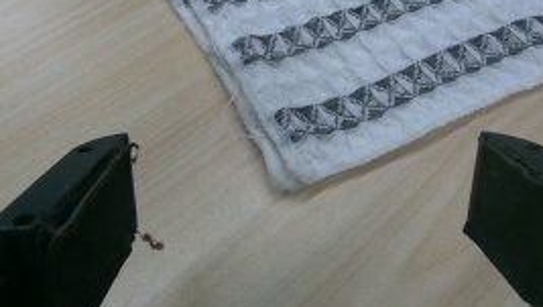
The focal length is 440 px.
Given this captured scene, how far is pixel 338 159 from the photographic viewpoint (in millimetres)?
141

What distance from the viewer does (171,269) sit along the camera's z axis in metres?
0.127

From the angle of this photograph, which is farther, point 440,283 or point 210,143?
point 210,143

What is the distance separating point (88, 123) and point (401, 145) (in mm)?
105

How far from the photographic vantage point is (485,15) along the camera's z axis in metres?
0.166

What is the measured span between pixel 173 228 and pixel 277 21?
0.085m

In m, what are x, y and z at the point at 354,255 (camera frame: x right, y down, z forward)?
(0.024, 0.029, 0.128)

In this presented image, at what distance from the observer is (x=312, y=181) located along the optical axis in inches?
5.38

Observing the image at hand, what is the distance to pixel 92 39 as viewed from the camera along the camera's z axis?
16.9 cm

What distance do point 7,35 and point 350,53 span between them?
0.134 metres

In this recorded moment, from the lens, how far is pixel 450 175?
14.0cm

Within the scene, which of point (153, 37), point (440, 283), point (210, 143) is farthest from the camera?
point (153, 37)

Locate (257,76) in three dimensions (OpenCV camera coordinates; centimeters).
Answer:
(-0.5, -2.7, 15.2)

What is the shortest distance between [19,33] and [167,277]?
118mm

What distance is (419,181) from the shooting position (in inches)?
5.46

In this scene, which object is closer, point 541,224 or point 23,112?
point 541,224

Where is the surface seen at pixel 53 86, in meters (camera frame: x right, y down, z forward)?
(-0.079, -0.024, 0.158)

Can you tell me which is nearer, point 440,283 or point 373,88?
point 440,283

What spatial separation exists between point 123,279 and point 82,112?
0.201ft

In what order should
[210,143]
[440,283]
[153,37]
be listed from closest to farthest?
1. [440,283]
2. [210,143]
3. [153,37]

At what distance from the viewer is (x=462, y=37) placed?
0.529 feet

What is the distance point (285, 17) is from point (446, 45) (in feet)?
0.197

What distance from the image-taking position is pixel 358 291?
124 mm
